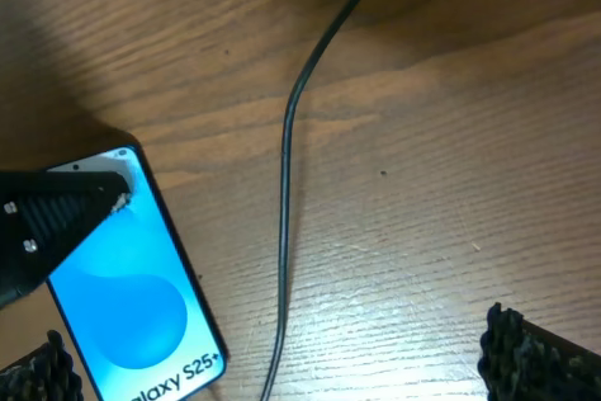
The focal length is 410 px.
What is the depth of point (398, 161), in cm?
22.0
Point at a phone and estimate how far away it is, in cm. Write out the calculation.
Pixel: (123, 283)
Endpoints: (61, 312), (187, 259)
Apparent size = √((187 − 61)² + (312 − 259)²) = 137 px
True size ≈ 8.5 cm
Distance from the camera = focal length × true size / apparent size = 410 × 8.5 / 137 = 25.4 cm
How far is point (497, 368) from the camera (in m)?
0.084
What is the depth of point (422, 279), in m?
0.226
